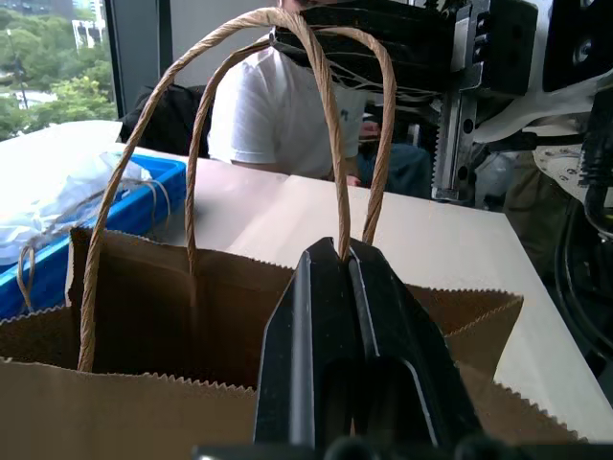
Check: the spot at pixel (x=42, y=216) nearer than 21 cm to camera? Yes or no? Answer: No.
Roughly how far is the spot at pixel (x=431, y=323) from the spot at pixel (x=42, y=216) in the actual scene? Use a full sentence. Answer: From the spot at pixel (x=431, y=323) to the spot at pixel (x=42, y=216) it is 38.5 cm.
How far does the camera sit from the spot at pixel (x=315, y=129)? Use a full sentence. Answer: The spot at pixel (x=315, y=129) lies at roughly 91.7 cm from the camera.
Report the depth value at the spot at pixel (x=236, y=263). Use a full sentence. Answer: In camera coordinates, the spot at pixel (x=236, y=263) has a depth of 20.9 cm.
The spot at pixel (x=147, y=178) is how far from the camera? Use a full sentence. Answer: The distance from the camera to the spot at pixel (x=147, y=178) comes out to 49.6 cm.
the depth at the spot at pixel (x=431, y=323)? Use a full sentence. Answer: The spot at pixel (x=431, y=323) appears at a camera distance of 6.7 cm.
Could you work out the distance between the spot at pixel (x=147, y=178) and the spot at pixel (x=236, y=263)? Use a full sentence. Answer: The distance from the spot at pixel (x=147, y=178) to the spot at pixel (x=236, y=263) is 34.4 cm.
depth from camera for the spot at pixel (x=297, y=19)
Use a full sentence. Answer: Along the camera's viewing axis, the spot at pixel (x=297, y=19) is 9.4 cm out.
